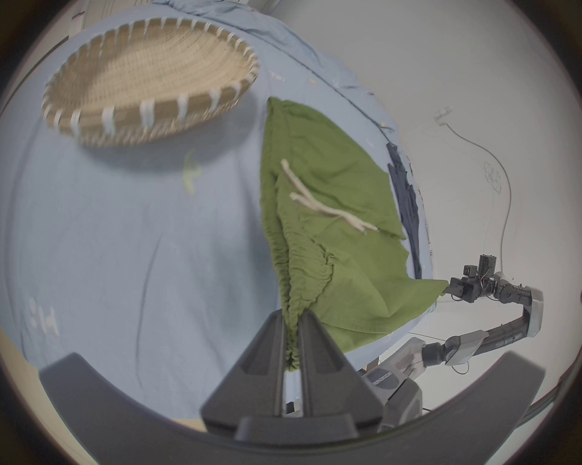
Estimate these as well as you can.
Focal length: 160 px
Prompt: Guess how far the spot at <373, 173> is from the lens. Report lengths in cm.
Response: 38.6 centimeters

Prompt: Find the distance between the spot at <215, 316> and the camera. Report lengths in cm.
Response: 13.4 centimeters

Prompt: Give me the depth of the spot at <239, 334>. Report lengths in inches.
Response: 5.6 inches

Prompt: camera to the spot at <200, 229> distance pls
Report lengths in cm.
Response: 14.5 centimeters

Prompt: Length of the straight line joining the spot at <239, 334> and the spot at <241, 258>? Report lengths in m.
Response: 0.082 meters

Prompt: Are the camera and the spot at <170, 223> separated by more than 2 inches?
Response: yes

